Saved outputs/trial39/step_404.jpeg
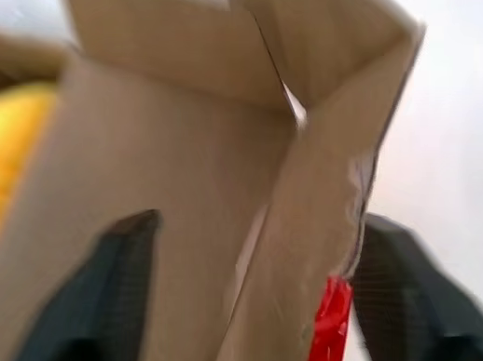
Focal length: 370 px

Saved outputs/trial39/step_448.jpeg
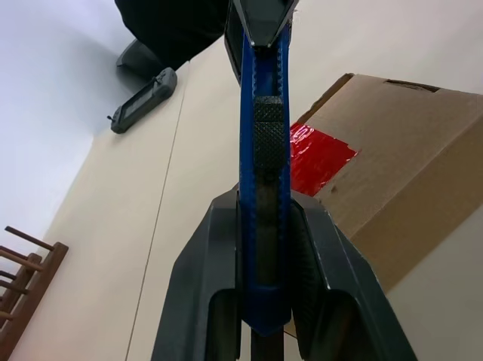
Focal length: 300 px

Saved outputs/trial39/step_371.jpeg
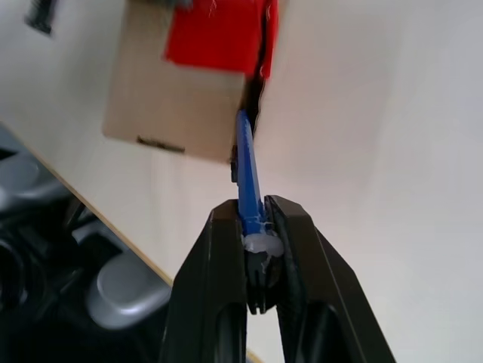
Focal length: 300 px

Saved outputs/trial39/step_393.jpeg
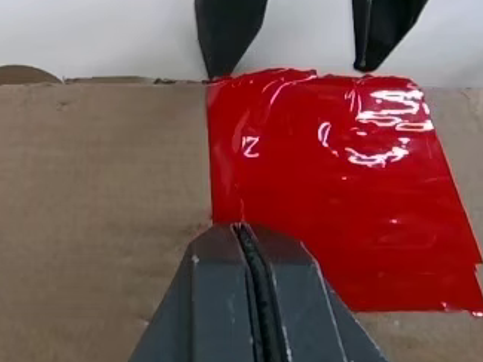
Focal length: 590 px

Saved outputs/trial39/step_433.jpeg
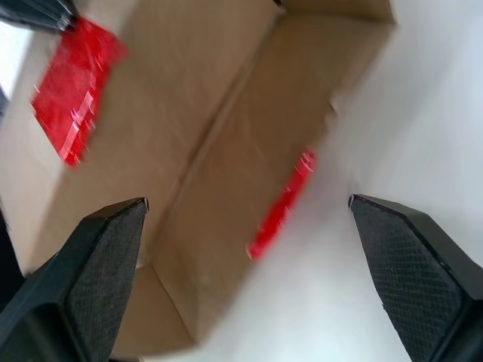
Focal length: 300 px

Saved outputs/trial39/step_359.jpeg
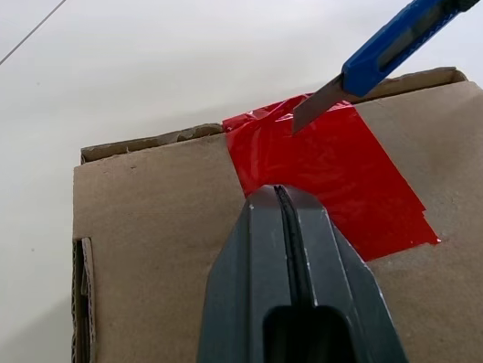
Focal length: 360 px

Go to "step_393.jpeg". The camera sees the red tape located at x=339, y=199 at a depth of 112 millimetres.
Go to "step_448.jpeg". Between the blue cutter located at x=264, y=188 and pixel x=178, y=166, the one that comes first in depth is the blue cutter located at x=264, y=188.
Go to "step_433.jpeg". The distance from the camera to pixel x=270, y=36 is 146 millimetres.
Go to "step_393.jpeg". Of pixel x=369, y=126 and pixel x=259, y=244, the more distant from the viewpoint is pixel x=369, y=126.
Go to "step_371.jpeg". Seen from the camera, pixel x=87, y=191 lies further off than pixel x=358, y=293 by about 214 millimetres.
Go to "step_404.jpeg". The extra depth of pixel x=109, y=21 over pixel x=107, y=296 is 75 millimetres.
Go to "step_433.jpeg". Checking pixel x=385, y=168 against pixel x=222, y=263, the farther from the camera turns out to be pixel x=222, y=263.
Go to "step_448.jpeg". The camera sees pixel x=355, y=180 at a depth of 156 millimetres.
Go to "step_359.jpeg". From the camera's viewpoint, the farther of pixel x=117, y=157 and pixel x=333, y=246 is pixel x=117, y=157.
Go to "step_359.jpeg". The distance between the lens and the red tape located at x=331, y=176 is 109 millimetres.
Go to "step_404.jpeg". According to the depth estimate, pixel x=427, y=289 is 66 millimetres from the camera.
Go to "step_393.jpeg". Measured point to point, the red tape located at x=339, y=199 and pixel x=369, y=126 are 20 millimetres apart.
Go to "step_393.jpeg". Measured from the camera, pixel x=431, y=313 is 99 millimetres away.
